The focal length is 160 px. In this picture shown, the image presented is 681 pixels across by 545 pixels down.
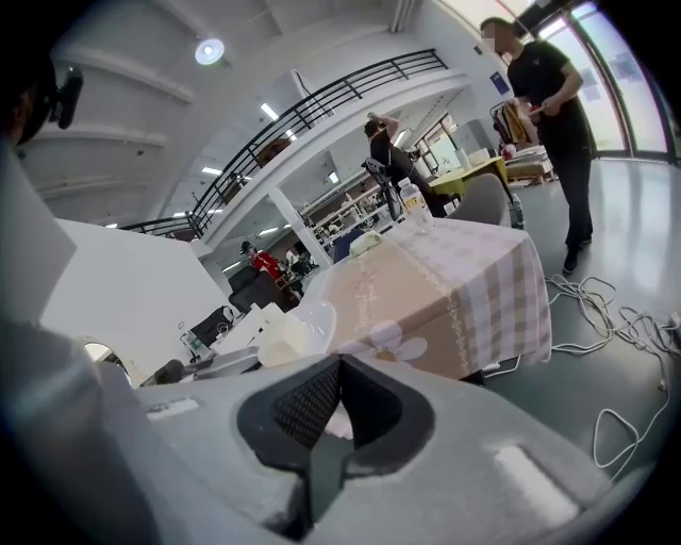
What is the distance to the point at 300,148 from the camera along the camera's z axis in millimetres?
2669

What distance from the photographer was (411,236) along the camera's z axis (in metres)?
0.572

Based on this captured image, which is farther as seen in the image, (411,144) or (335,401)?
(411,144)

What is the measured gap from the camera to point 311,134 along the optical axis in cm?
254.0

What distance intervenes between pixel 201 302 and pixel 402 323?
212.3 cm

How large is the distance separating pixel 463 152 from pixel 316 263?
122.20 inches

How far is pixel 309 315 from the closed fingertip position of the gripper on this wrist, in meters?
0.435

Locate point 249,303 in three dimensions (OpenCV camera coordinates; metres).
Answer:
(-0.900, 0.301, 1.428)

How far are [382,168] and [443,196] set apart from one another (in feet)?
2.608

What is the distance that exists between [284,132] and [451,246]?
4.103 meters

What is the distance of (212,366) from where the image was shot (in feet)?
0.393

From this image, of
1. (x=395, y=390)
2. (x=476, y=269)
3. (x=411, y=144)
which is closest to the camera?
(x=395, y=390)

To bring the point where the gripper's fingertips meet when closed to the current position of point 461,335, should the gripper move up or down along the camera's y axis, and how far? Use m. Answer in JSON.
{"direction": "down", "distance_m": 0.074}

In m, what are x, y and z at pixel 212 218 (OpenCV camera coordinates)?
(-3.388, -1.419, 3.423)

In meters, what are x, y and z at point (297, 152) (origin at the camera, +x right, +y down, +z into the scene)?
(-0.887, -2.393, 2.707)

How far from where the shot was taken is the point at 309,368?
0.268ft

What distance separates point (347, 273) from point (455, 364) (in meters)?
0.487

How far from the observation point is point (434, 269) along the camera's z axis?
0.320 metres

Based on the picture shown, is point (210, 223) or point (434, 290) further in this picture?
point (210, 223)

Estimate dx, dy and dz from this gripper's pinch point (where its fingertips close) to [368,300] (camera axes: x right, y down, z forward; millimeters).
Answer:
(71, 14, 274)

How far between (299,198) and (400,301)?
463.1 cm

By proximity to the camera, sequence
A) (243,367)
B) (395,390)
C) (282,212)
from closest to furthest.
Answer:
(395,390)
(243,367)
(282,212)

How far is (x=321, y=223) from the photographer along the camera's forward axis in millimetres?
3398

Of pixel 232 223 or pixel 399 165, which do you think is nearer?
pixel 399 165

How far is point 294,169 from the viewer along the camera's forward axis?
2838 mm

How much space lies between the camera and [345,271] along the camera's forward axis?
697 mm

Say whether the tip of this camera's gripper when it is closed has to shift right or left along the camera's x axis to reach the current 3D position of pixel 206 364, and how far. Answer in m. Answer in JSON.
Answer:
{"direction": "left", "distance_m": 0.129}
